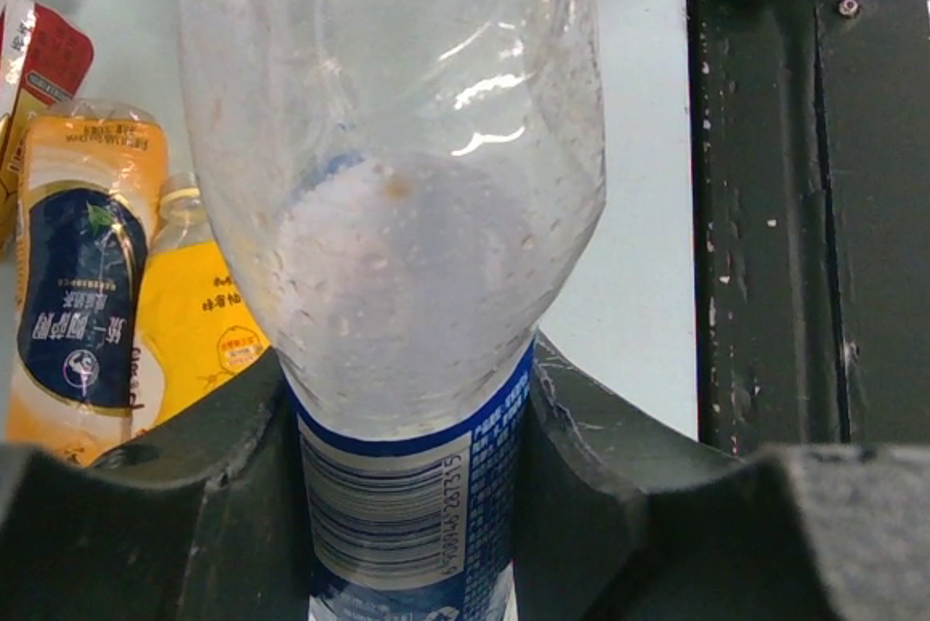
1. how long is the thing, the dark-blue label at pixel (87, 236)
a) 361mm
b) 52mm
c) 99mm
d) 189mm
c) 99mm
2. Length of the straight line joining the orange-yellow bottle at pixel (201, 339) and the dark-blue label at pixel (87, 236)?
a) 118mm
b) 279mm
c) 76mm
d) 181mm
c) 76mm
